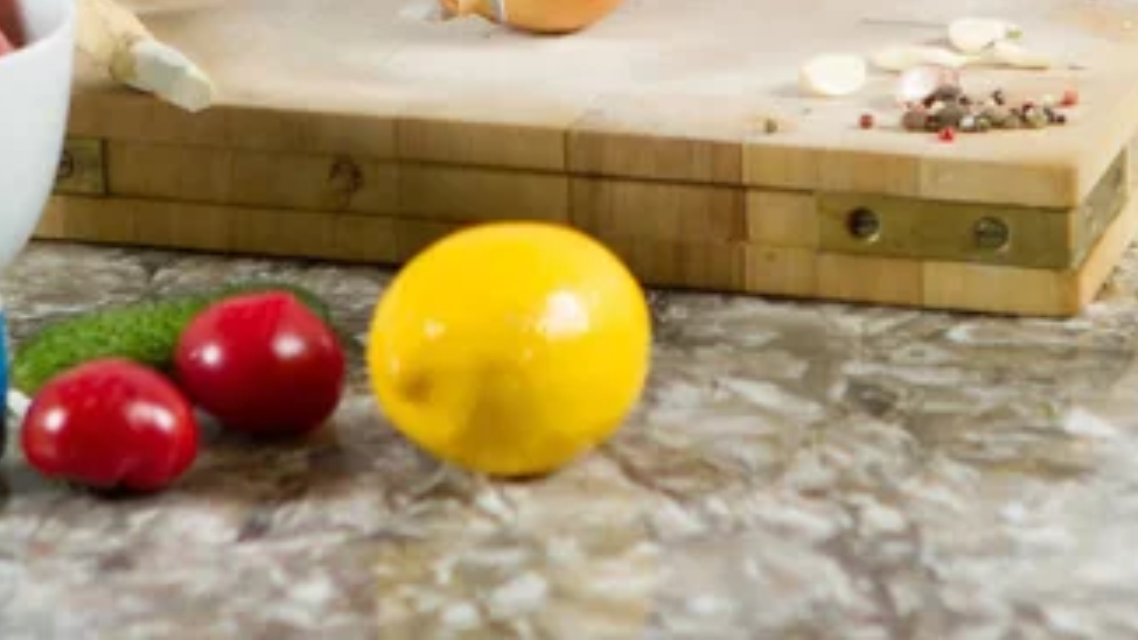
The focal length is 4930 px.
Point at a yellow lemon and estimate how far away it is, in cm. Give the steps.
Pixel: (509, 347)
Edges: (369, 372), (649, 323)
Size in the image = √((649 - 369)² + (372 - 323)²) = 284 px
Actual size ≈ 8.2 cm
Depth = focal length · actual size / size in the image = 4930 · 8.2 / 284 = 142.3 cm
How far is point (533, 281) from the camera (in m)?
1.418
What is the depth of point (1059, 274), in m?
1.572
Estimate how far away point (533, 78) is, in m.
1.690
